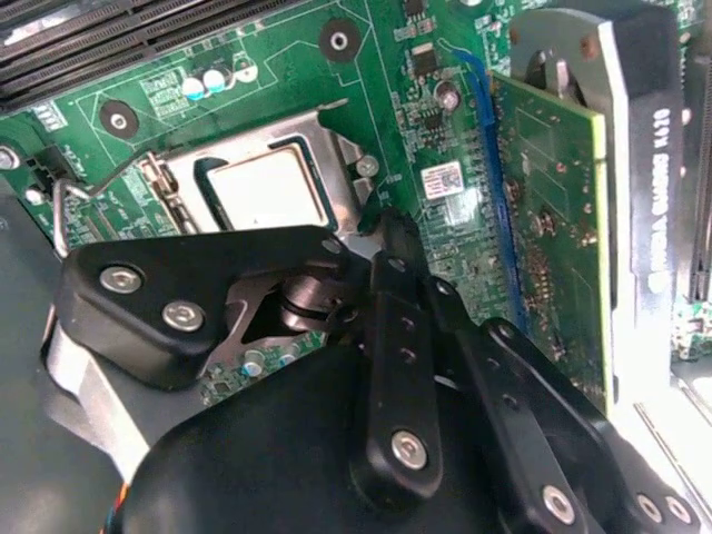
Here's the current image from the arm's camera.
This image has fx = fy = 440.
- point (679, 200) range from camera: 7.9 cm.
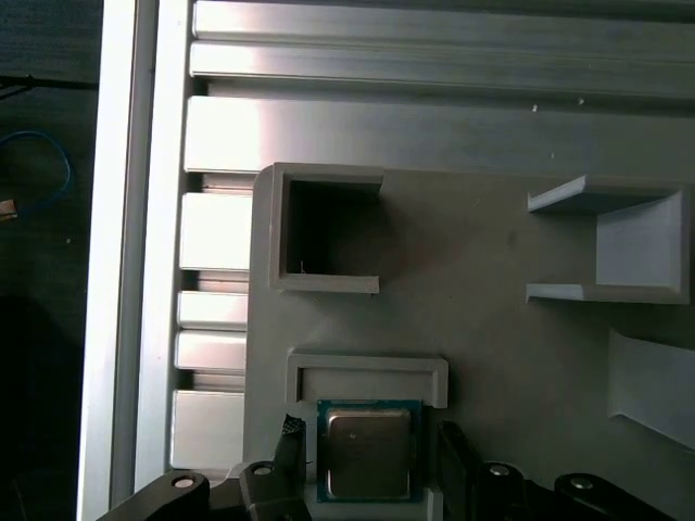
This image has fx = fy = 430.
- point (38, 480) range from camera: 103.1 cm.
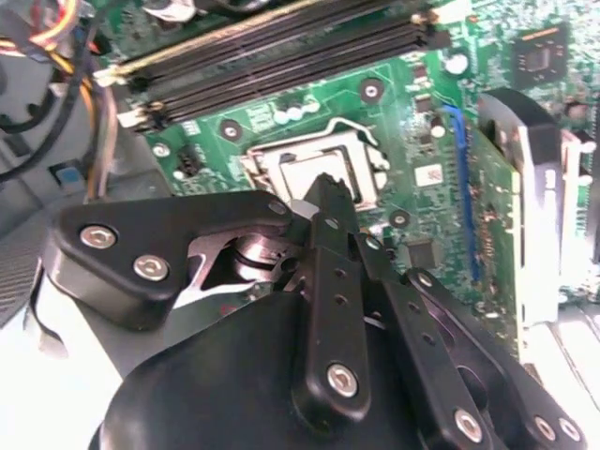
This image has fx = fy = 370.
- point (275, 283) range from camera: 11.3 cm.
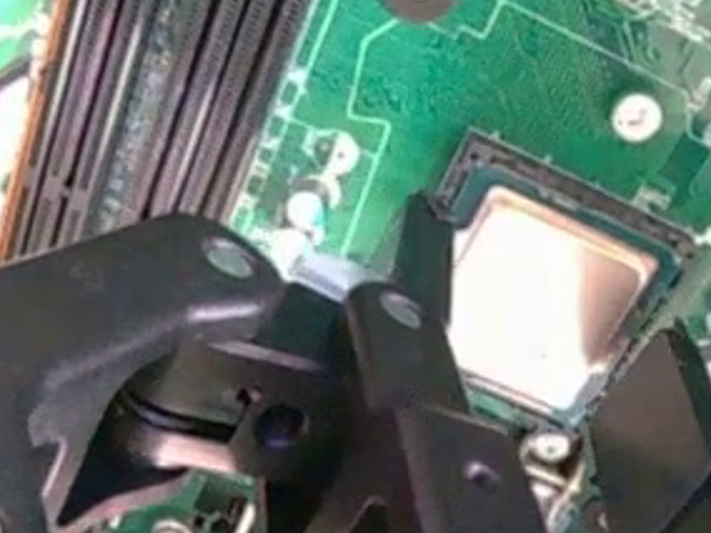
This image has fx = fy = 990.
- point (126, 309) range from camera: 9.4 cm.
